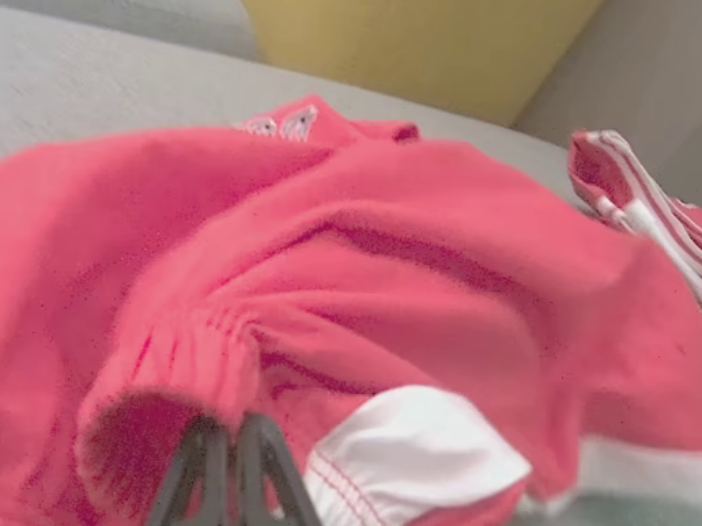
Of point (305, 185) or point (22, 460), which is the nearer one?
point (22, 460)

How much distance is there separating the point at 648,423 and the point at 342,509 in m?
0.136

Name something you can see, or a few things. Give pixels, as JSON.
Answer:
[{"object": "gathered elastic waistband", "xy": [173, 360]}]

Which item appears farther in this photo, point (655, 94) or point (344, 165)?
point (655, 94)

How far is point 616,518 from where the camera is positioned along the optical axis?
242mm

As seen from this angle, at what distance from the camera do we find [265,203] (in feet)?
0.529

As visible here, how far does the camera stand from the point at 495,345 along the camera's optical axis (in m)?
0.180

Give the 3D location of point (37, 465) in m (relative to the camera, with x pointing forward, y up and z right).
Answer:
(0.111, -0.037, -0.058)

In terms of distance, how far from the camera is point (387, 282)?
0.160 metres

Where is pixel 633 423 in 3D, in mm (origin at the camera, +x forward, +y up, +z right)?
(215, -50, 85)

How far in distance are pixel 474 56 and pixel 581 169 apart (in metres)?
0.335

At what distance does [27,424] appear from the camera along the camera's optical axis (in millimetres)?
114

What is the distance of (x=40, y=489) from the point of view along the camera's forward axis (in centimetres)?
11.1

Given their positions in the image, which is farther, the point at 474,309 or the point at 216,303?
the point at 474,309

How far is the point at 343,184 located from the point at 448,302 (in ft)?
0.138

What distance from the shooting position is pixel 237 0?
70.4 cm

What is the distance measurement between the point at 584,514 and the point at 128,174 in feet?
0.619

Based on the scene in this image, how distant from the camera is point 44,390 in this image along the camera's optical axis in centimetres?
11.9
